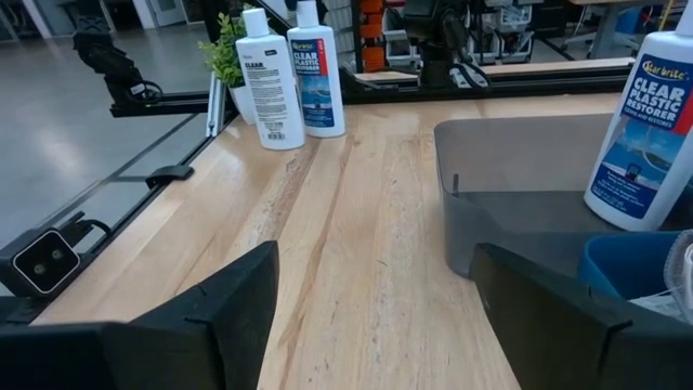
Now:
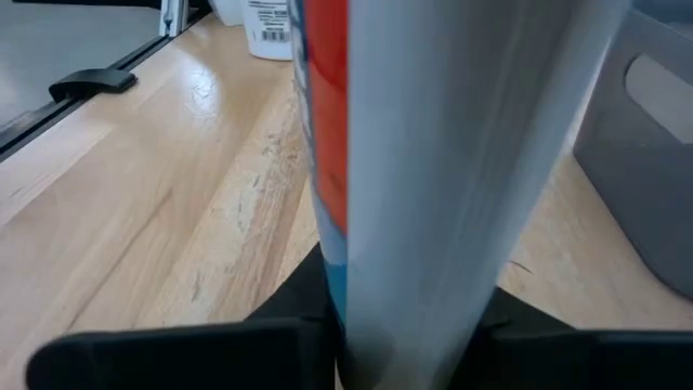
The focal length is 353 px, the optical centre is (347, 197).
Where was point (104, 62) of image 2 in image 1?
[174, 159]
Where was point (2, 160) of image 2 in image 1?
[125, 228]
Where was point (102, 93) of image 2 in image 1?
[174, 181]
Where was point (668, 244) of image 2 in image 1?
[450, 247]
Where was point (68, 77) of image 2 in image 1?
[155, 172]
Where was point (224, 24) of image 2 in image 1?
[247, 123]
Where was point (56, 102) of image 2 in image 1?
[150, 188]
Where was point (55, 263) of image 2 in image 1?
[162, 272]
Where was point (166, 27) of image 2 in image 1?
[210, 130]
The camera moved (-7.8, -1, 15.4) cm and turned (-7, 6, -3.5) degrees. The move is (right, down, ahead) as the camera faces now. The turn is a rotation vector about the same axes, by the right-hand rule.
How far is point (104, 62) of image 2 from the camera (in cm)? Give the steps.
Same point in image 1: (174, 159)
Lens distortion: small
Corrected for the turn = (174, 159) rotated by (7, -6, 3.5) degrees = (125, 98)
Disparity in y = 98 - 62 = 36 px
Pixels from centre = 98 - 197 = -99 px
Depth = (focal length × move down - pixels from centre × move ahead) / disparity = (353 × (-1) - (-99) × 15.4) / 36 = (-353 - (-1524.6)) / 36 = 1171.6 / 36 = 32.5 cm
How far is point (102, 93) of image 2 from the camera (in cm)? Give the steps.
Same point in image 1: (174, 181)
Lens distortion: small
Corrected for the turn = (174, 181) rotated by (7, -6, 3.5) degrees = (125, 122)
Disparity in y = 122 - 93 = 29 px
Pixels from centre = 122 - 197 = -75 px
Depth = (focal length × move down - pixels from centre × move ahead) / disparity = (353 × (-1) - (-75) × 15.4) / 29 = (-353 - (-1155)) / 29 = 802 / 29 = 27.7 cm
